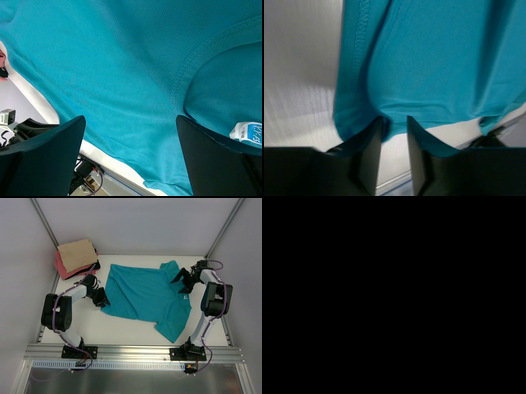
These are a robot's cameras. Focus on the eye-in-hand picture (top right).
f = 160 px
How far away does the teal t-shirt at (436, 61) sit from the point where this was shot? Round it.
16 cm

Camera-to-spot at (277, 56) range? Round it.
9 cm

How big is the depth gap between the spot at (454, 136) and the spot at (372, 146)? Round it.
29 cm

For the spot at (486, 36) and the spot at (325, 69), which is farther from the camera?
the spot at (486, 36)

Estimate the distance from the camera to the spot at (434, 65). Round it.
17 cm

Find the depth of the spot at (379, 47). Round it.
12 cm

